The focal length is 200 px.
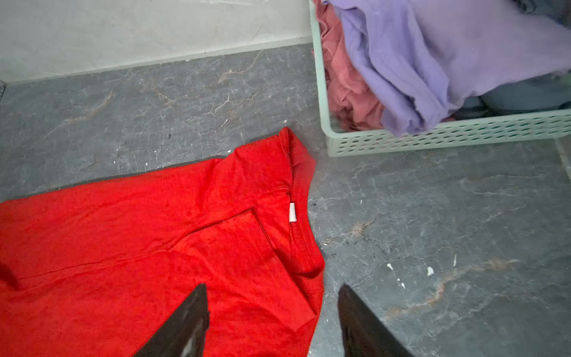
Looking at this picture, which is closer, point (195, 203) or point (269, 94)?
point (195, 203)

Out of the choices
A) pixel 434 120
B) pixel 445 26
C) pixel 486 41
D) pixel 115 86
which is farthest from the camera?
pixel 115 86

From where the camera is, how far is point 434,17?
26.0 centimetres

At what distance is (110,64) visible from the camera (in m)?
0.484

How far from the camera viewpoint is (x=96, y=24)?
15.74 inches

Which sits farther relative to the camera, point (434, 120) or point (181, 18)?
point (181, 18)

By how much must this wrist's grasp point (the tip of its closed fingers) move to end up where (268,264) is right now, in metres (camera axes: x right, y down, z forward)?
(-0.005, 0.066, 0.193)

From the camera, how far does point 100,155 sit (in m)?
0.401

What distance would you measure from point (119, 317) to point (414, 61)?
0.506 metres

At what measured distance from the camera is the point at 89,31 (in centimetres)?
41.4

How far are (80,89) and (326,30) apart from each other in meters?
0.556

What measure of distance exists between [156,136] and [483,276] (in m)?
0.542

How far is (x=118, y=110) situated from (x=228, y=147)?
0.271 metres

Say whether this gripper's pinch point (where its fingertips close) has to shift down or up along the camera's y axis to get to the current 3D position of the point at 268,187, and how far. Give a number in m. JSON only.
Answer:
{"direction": "up", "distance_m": 0.037}

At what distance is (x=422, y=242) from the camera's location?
266 millimetres

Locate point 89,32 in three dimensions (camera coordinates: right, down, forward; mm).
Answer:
(-382, -285, 415)

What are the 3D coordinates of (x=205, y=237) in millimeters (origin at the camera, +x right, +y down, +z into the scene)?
(-104, 84, 307)

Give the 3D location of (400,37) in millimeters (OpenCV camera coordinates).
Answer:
(143, -148, 223)

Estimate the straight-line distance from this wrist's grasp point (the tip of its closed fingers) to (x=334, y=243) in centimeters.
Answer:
21.4

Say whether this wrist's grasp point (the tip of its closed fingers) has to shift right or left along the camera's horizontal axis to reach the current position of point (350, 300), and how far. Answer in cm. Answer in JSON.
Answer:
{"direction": "right", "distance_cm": 3.2}

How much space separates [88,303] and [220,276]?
0.222 metres

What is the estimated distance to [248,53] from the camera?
0.408 meters

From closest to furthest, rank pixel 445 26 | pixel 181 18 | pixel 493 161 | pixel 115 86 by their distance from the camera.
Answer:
pixel 445 26, pixel 493 161, pixel 181 18, pixel 115 86

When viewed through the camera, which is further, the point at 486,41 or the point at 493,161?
the point at 493,161

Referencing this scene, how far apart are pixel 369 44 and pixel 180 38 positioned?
1.293 ft

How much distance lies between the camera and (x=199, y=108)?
1.284 feet

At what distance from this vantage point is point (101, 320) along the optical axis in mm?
307
